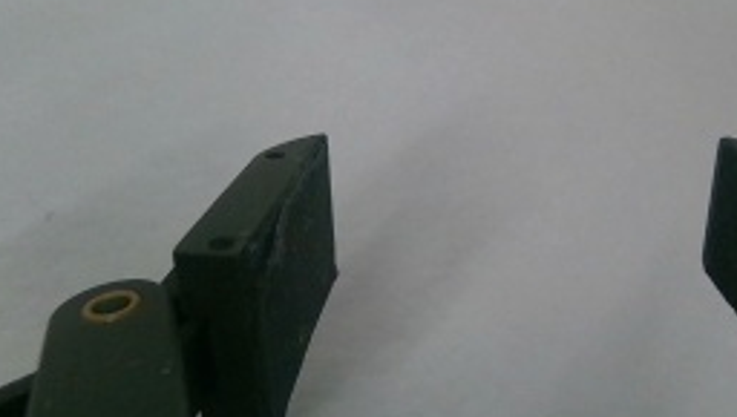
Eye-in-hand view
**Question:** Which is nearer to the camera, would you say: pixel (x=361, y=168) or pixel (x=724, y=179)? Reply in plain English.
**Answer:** Pixel (x=724, y=179) is the nearer one.

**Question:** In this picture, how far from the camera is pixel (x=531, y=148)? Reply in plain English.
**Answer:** 6.4 in.

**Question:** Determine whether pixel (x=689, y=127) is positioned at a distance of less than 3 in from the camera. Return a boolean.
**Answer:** False

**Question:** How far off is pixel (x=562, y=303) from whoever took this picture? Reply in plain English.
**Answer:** That's 5.8 in.

